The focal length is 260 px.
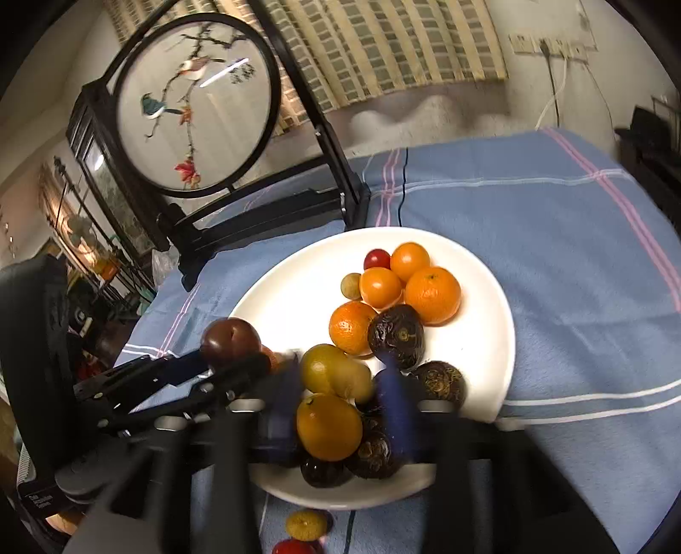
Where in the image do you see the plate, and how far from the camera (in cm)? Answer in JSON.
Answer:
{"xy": [476, 264], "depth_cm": 19.1}

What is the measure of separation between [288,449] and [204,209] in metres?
0.425

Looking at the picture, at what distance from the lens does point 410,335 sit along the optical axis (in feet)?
0.570

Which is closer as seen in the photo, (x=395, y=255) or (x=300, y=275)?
(x=395, y=255)

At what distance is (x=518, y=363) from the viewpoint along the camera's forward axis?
15.1 cm

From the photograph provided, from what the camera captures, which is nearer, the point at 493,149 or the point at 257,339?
the point at 257,339

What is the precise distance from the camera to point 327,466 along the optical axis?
126 millimetres

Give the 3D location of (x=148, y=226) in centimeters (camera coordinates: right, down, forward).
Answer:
(-112.0, -36.7, 117.9)

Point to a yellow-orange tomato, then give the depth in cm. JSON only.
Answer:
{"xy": [327, 426], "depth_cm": 11.7}

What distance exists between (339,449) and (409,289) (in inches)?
4.96

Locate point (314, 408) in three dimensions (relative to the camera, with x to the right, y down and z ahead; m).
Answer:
(-0.014, 0.060, 0.123)

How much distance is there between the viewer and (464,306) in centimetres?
19.4

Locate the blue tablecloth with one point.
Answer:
[574, 298]

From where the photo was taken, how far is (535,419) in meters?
0.120

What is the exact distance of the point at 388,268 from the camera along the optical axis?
0.237 m

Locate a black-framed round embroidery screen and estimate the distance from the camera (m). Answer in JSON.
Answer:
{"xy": [191, 106], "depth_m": 0.253}

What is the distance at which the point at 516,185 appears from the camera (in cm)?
27.6

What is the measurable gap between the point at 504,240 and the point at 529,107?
33.60 inches

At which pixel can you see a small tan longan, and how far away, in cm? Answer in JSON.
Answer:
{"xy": [353, 379], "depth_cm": 15.5}

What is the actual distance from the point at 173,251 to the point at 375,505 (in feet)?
4.573

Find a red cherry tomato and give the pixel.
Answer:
(294, 546)

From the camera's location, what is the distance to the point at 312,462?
0.130 metres

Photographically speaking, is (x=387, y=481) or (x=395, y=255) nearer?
(x=387, y=481)
